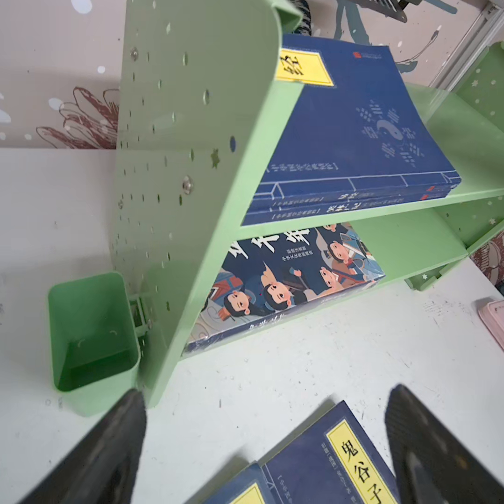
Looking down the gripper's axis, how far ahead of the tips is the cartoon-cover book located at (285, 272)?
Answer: Roughly 192 mm ahead of the tips.
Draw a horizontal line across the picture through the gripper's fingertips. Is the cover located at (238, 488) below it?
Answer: Yes.
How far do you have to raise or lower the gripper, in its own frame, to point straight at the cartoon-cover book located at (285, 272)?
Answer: You'd move 93 mm down.
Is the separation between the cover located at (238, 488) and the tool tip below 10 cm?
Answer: no
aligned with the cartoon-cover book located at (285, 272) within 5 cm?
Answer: no
